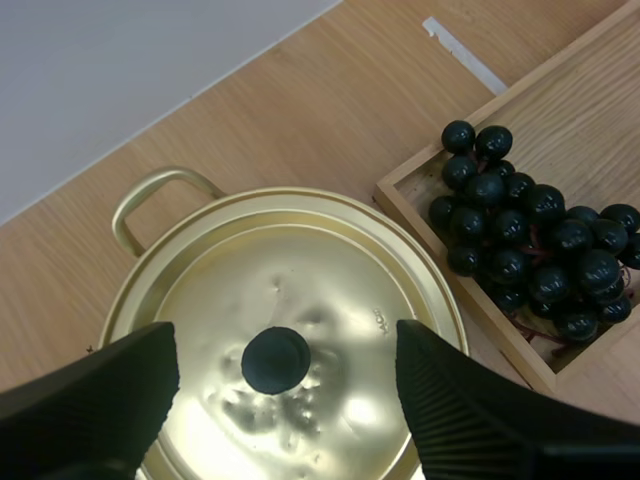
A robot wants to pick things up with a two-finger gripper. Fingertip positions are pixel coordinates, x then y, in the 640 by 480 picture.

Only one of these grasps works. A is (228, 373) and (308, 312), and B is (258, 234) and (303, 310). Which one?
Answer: A

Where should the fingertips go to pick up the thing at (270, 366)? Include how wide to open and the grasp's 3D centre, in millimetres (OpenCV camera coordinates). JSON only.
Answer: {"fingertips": [[260, 415], [294, 304]], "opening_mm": 49, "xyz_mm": [-22, 53, 173]}

